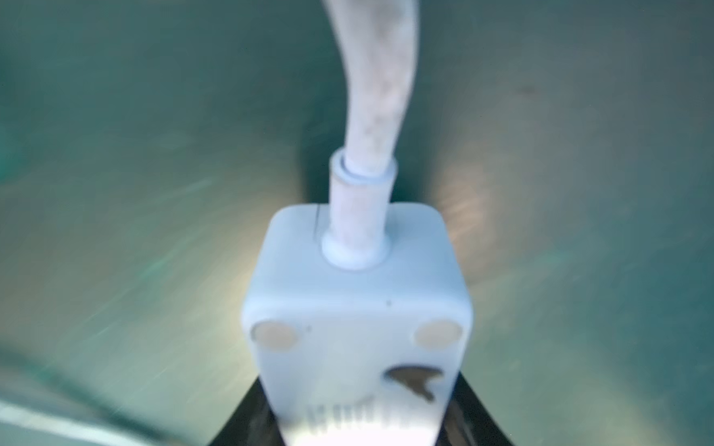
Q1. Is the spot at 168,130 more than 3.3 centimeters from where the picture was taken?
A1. yes

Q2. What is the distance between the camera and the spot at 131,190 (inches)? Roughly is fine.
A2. 3 inches

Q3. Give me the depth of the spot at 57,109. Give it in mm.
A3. 69 millimeters

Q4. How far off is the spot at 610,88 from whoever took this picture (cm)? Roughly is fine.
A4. 6 centimeters

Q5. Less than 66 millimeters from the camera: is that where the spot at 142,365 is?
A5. no

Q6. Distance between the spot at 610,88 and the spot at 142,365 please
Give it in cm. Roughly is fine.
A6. 19 centimeters

